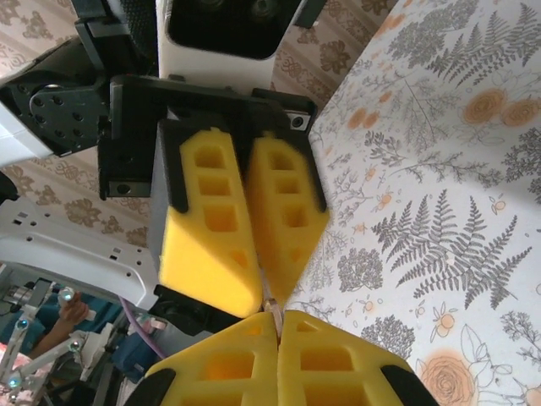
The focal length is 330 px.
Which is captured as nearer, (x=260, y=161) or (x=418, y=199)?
(x=260, y=161)

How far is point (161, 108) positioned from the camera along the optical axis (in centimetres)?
13.1

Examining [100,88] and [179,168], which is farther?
[100,88]

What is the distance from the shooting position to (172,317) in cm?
40.4

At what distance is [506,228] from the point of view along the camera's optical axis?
0.245m

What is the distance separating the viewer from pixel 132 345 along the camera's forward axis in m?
0.746

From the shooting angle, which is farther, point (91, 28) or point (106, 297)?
point (106, 297)

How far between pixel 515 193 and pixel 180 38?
0.263m

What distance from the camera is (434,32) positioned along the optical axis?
17.77 inches

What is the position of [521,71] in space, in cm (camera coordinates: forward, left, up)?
(30.1, -23.0, 12.1)

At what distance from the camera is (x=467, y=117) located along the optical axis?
329 millimetres

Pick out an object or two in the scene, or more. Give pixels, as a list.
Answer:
- key [271, 305]

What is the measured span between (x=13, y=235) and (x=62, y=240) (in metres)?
0.045

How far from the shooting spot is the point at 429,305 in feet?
0.875

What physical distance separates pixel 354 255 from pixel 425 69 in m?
0.262

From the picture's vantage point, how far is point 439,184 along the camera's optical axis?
31.9cm

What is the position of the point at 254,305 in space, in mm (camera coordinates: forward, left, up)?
(98, 6, -31)

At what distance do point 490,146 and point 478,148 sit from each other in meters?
0.011
